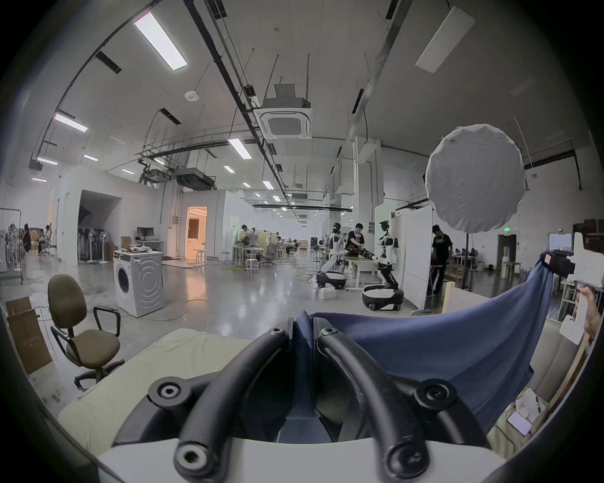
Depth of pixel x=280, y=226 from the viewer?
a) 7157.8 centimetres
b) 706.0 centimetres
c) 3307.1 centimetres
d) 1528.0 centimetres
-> b
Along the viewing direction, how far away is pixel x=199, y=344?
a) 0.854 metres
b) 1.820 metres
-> a
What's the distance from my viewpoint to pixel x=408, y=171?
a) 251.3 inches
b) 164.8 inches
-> a
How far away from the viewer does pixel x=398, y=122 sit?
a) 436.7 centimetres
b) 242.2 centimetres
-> a
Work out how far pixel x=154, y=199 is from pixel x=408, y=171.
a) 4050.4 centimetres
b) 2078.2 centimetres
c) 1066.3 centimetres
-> c
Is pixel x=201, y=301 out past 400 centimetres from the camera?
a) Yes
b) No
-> b
